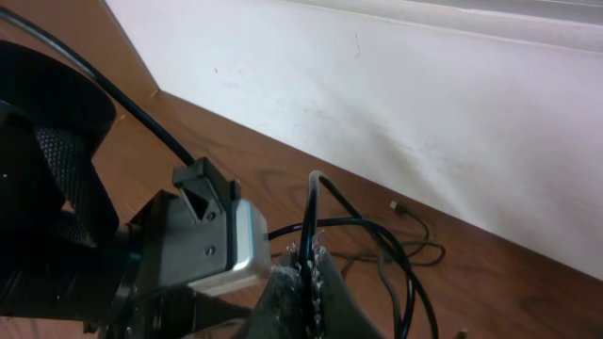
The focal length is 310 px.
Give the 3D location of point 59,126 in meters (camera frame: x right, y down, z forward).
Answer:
(-0.097, -0.017, 0.123)

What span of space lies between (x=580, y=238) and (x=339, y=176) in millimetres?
401

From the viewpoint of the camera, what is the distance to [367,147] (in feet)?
1.88

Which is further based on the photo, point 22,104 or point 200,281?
point 200,281

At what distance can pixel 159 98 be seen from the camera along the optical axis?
3.131 ft

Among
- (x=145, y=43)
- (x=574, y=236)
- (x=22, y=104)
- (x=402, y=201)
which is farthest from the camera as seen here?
(x=145, y=43)

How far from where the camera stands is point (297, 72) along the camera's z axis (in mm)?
538

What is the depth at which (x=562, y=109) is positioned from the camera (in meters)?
0.33

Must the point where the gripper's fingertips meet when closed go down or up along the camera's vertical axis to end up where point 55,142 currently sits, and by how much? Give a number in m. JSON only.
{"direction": "up", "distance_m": 0.045}

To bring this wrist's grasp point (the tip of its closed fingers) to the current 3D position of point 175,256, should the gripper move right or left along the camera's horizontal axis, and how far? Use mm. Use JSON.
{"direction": "left", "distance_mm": 66}

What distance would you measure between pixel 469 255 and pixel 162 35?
2.635 feet

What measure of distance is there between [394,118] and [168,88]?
735 mm

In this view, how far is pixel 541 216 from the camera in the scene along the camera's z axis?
1.467 feet

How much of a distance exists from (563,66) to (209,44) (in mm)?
582

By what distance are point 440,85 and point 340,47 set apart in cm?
14.8

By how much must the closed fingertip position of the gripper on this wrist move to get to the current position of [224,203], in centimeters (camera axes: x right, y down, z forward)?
(-3.9, -1.6, 6.7)

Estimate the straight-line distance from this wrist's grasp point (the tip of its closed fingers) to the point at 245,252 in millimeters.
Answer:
56

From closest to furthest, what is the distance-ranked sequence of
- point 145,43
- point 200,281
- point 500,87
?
point 200,281 → point 500,87 → point 145,43

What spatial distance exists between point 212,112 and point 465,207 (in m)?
0.68

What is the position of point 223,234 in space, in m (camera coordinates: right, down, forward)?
(-0.037, 0.033, 0.152)

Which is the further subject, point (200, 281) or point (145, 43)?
point (145, 43)

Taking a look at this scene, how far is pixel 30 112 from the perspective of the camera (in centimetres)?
11.5

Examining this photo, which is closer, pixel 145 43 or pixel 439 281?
pixel 439 281

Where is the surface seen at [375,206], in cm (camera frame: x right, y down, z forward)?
(15.4, 7.8, 61.1)

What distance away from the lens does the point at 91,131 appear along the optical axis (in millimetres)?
134

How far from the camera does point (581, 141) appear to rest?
1.114ft

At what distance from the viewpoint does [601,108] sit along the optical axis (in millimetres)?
307
